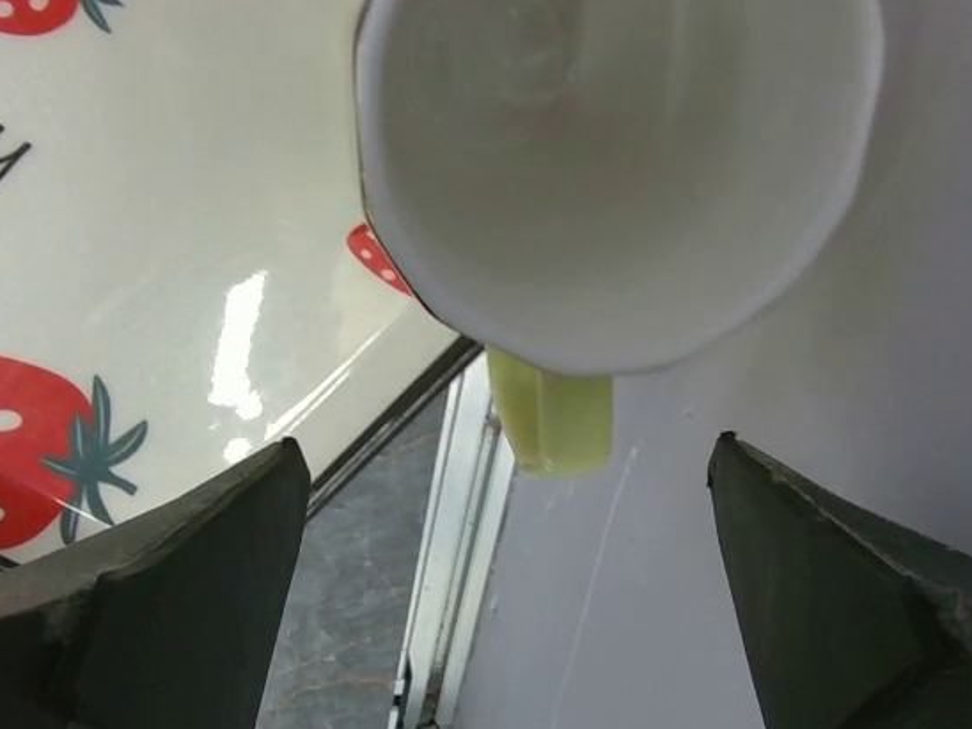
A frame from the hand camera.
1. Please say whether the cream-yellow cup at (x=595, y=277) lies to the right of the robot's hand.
Yes
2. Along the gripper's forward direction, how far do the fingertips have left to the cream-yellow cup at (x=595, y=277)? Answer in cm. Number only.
1.6
